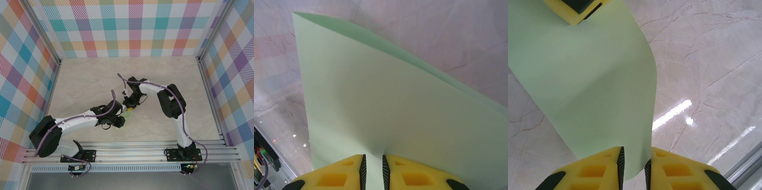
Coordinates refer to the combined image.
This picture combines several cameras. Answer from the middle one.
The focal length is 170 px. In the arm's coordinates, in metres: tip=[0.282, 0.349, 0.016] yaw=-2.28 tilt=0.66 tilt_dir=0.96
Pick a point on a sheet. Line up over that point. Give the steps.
Sheet: at (399, 108)
Spot straight below the gripper: (377, 160)
Error right in the picture ≈ 0.012 m
Error up in the picture ≈ 0.041 m
Picture right, in the arm's axes = (cos(yaw), sin(yaw)) = (cos(-2.28), sin(-2.28)) = (-0.651, -0.759)
Picture up, in the arm's axes = (-sin(yaw), cos(yaw)) = (0.759, -0.651)
Move = error right × picture right + error up × picture up = 0.012 × (-0.651, -0.759) + 0.041 × (0.759, -0.651) = (0.023, -0.036) m
Target = tip + move = (0.282, 0.349) + (0.023, -0.036) = (0.305, 0.313) m
Length of the move = √(0.023² + (-0.036)²) = 0.043 m
Already lined up (within 0.02 m)? 0.043 ≥ 0.02, so no
